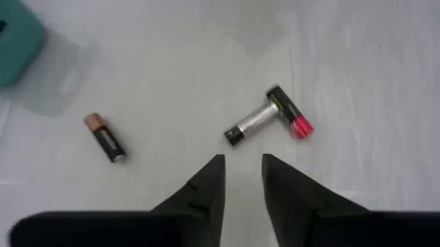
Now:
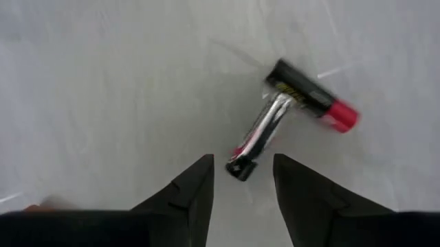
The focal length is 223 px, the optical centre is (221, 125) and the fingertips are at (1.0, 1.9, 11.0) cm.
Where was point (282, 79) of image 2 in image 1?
[274, 94]
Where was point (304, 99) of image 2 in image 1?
[283, 109]
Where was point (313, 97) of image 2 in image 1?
[288, 108]
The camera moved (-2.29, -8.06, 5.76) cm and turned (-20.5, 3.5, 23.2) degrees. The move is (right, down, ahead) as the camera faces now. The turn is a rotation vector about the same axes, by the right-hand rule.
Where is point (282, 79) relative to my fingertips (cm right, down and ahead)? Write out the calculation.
In image 1: (274, 94)
Lens distortion: small
Corrected for the turn = (274, 94) rotated by (20.5, -3.5, -23.2) degrees = (230, -12)
Parallax in y = -12 - 79 = -91 px
Pixels from centre = -12 - 125 = -137 px
Depth = (focal length * move down - pixels from centre * move ahead) / parallax = (223 * (-8.06) - (-137) * 5.76) / (-91) = (-1797.38 - (-789.12)) / (-91) = -1008.26 / (-91) = 11.1 cm
Right of the camera = (x - centre x) * depth / focal length = (282 - 221) * 11.1 / 223 = 3.0 cm
Down from the camera = (y - centre y) * depth / focal length = (79 - 125) * 11.1 / 223 = -2.3 cm
Offset = (right, down, depth) - fingertips = (3.0, -2.3, 11.1) - (1.0, 1.9, 11.0) = (2.0, -4.2, 0.1) cm
Between the fingers? no
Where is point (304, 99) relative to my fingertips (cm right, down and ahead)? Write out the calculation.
In image 1: (283, 109)
Lens distortion: small
Corrected for the turn = (283, 109) rotated by (20.5, -3.5, -23.2) degrees = (245, 2)
Parallax in y = 2 - 99 = -97 px
Pixels from centre = 2 - 125 = -123 px
Depth = (focal length * move down - pixels from centre * move ahead) / parallax = (223 * (-8.06) - (-123) * 5.76) / (-97) = (-1797.38 - (-708.48)) / (-97) = -1088.9 / (-97) = 11.2 cm
Right of the camera = (x - centre x) * depth / focal length = (304 - 221) * 11.2 / 223 = 4.2 cm
Down from the camera = (y - centre y) * depth / focal length = (99 - 125) * 11.2 / 223 = -1.3 cm
Offset = (right, down, depth) - fingertips = (4.2, -1.3, 11.2) - (1.0, 1.9, 11.0) = (3.2, -3.2, 0.2) cm
Between the fingers? no
